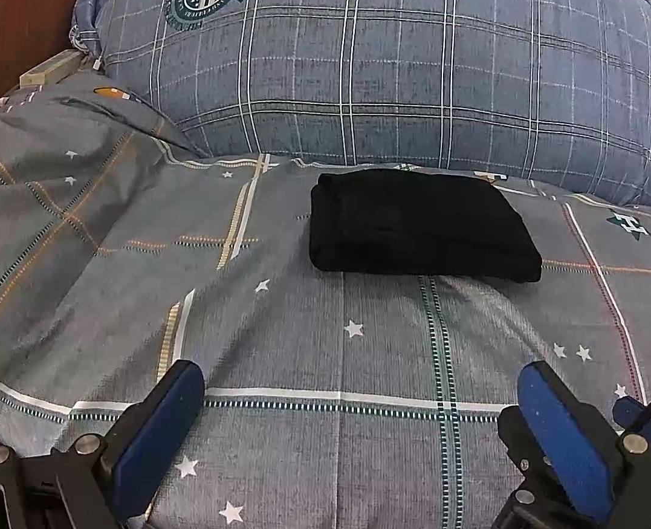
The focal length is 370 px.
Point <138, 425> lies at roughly 0.08 m from the camera.
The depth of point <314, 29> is 0.48 m.
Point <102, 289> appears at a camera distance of 0.32 m.
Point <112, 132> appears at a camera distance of 0.41 m.
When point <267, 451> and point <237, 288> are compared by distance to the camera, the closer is point <267, 451>.
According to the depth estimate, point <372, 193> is 0.35 m from the camera.
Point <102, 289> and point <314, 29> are 0.46 m apart.
